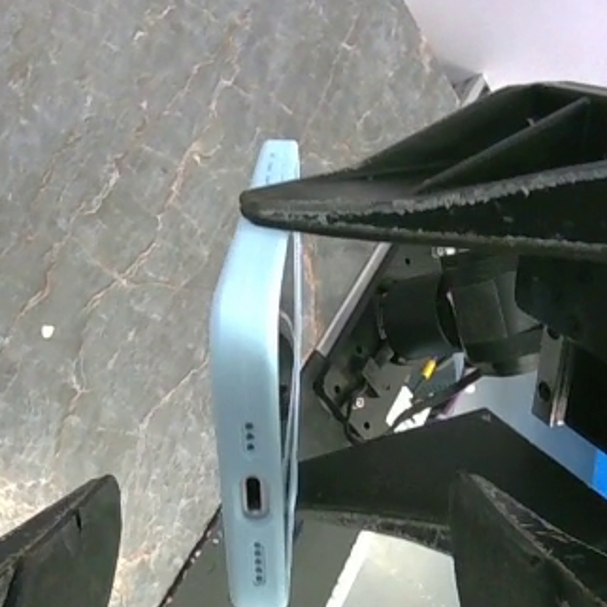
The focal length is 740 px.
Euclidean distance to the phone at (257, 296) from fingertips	4.0 centimeters
